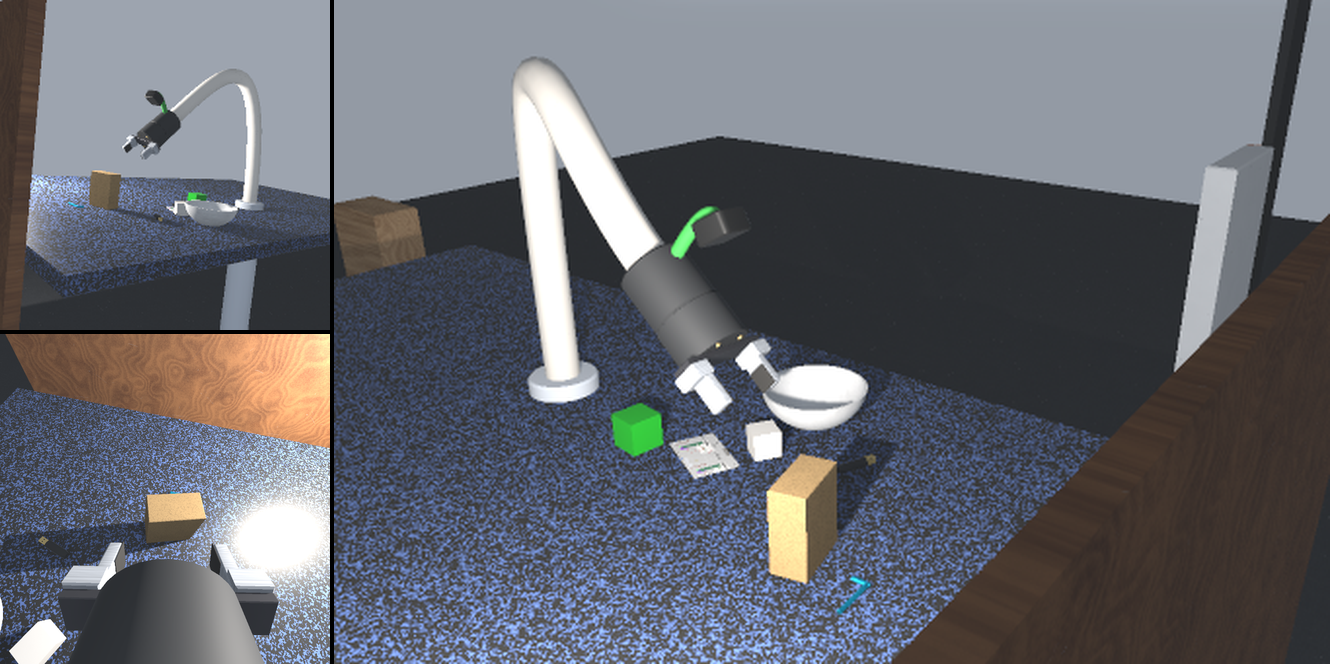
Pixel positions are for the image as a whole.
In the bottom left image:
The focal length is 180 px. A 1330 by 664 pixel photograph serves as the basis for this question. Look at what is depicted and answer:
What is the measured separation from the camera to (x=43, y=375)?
0.454m

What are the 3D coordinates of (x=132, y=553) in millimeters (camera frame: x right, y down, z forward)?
(-50, 84, 275)

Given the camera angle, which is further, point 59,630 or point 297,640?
point 297,640

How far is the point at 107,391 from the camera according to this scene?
470 millimetres

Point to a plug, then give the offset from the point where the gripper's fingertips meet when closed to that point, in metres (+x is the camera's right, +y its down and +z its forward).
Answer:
[54, 547], offset (-0.159, 0.027, 0.116)

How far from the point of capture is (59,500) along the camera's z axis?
303mm

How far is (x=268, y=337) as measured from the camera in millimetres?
338

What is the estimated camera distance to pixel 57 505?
0.298 meters

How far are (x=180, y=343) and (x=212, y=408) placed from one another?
16.2 centimetres

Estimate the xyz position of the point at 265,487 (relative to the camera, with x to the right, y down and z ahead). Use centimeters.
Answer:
(20.8, -2.5, 37.2)

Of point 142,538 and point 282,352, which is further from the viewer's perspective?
point 282,352

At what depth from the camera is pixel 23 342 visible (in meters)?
0.397

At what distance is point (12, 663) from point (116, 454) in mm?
328

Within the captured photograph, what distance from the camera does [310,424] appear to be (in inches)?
18.70

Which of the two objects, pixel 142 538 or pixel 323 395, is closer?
pixel 142 538

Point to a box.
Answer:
(172, 516)

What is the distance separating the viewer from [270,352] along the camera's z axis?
357mm

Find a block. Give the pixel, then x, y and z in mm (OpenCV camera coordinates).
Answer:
(38, 643), at (-133, 152, 190)

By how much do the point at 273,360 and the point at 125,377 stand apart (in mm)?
323

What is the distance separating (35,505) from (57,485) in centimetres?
4.6
